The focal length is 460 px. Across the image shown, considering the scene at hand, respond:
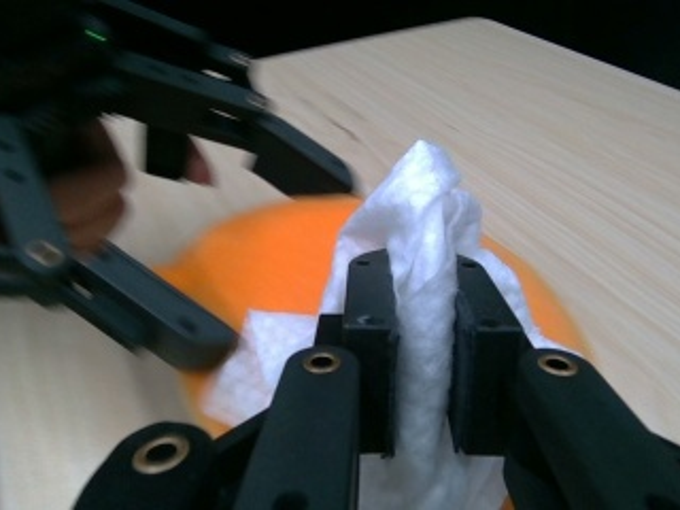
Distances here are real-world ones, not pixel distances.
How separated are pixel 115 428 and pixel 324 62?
1.379ft

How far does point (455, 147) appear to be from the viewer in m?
0.365

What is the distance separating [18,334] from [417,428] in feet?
0.756

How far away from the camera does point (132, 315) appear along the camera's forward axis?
0.115 meters

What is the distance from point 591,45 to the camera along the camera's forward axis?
1.485 meters

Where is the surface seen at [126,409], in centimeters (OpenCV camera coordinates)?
(-9.1, 6.6, 20.3)

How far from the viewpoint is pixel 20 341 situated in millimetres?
231

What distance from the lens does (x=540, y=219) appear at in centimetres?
29.6

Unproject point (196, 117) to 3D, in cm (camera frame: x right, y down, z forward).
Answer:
(-4.8, -4.6, 15.8)

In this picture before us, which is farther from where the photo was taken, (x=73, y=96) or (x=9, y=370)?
(x=9, y=370)

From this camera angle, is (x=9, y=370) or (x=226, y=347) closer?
(x=226, y=347)

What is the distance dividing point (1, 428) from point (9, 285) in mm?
126

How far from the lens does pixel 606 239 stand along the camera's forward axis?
0.922 feet

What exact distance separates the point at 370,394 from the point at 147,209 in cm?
27.6

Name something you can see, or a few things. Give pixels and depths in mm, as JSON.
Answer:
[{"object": "white tissue", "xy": [423, 264], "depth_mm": 84}]

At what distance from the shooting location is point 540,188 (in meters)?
0.323

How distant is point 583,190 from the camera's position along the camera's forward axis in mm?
321
